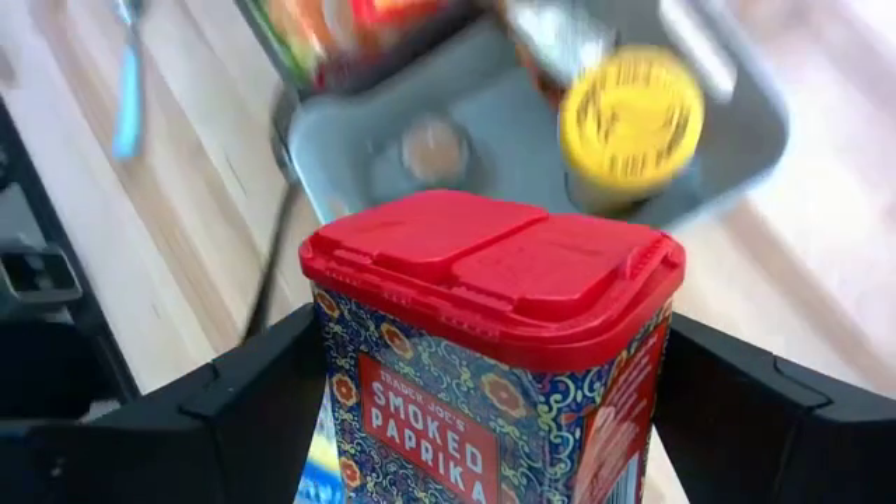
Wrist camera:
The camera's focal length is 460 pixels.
(1) Suppose the frame were flipped horizontally; would the yellow-lidded jar at pixel 633,104 then be leftward of the patterned label at pixel 424,429?
Solution: Yes
(2) If a pointer moved straight across the picture from right to left, would it pass the yellow-lidded jar at pixel 633,104 before the patterned label at pixel 424,429?
Solution: Yes
(3) After exchanging the positions of the patterned label at pixel 424,429 and the yellow-lidded jar at pixel 633,104, would the camera see the yellow-lidded jar at pixel 633,104 as the more distant of the two?
Solution: No
(4) If this were one lens of a stereo pair, which would show the smaller disparity between left and right images: the patterned label at pixel 424,429 or the yellow-lidded jar at pixel 633,104?
Solution: The yellow-lidded jar
